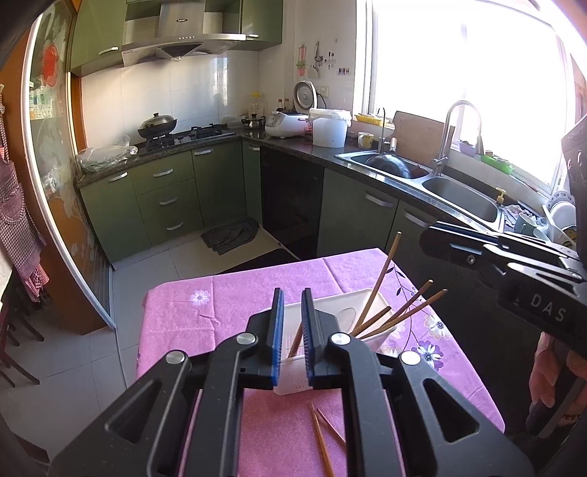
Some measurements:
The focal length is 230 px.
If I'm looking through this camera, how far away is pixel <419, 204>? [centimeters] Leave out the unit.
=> 67.7
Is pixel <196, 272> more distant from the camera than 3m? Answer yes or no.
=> no
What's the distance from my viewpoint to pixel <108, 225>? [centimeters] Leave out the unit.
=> 123.0
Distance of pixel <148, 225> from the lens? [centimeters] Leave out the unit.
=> 145.5
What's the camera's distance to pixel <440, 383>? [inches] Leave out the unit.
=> 1.9
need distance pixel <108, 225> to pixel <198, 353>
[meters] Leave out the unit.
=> 1.494
